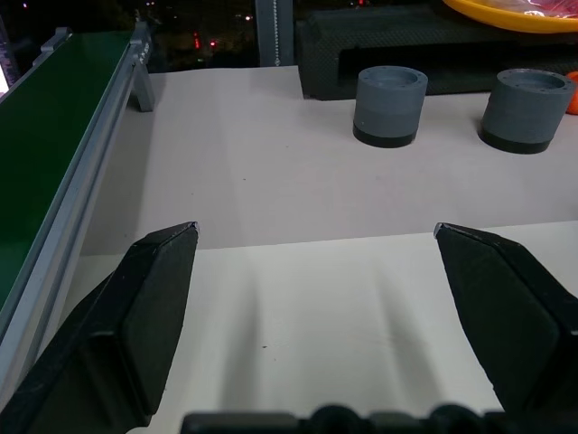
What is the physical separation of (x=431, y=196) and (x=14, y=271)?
245mm

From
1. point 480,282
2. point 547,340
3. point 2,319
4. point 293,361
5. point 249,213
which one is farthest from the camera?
point 249,213

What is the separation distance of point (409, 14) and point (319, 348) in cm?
35.4

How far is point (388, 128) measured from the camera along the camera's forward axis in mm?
302

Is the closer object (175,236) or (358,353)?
(175,236)

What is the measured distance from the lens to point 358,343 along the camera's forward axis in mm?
168

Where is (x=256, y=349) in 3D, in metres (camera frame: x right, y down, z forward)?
(-0.015, 0.062, 0.167)

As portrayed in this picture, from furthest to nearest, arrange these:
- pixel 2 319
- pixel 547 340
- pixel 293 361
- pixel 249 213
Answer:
pixel 249 213 → pixel 293 361 → pixel 2 319 → pixel 547 340

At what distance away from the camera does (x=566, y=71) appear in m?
0.363

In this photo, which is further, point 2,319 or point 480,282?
point 2,319

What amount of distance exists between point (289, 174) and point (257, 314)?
0.438ft

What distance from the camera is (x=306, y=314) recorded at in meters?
0.181

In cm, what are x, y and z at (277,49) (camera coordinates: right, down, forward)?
(-2.4, -34.4, 71.7)

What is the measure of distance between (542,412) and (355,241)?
0.153m

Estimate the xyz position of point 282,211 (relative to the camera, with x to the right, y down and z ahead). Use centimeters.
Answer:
(-0.5, -0.5, 25.0)

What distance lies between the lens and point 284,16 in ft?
2.072

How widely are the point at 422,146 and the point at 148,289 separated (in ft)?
0.962

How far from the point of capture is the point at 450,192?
0.861 ft

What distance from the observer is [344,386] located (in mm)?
153

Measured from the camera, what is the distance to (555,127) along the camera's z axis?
28.7 centimetres

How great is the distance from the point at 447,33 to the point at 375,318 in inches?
11.74

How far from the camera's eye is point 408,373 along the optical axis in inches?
6.13

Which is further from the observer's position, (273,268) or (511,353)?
(273,268)
